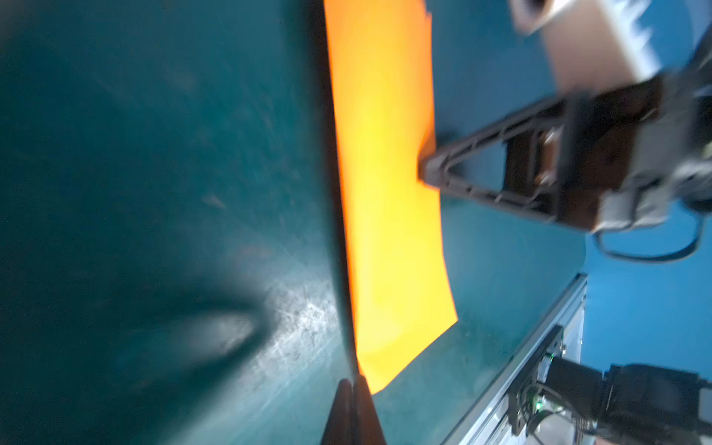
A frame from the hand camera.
* **depth diff the surface at (x=534, y=357) - the surface at (x=451, y=338) (inches):** 5.2
* **depth to the surface at (x=57, y=316) (inches):** 2.9
* **farther-by the surface at (x=499, y=366) vs the surface at (x=355, y=58) (inches):** 6.4
* **distance from the surface at (x=499, y=366) to the surface at (x=534, y=357) (inches):** 4.1
* **estimated depth of the surface at (x=634, y=405) (inches):** 10.8
* **the surface at (x=616, y=102) depth from viewpoint (inches):** 4.8
* **d(the surface at (x=57, y=316), the surface at (x=355, y=58)) (inches):** 5.7
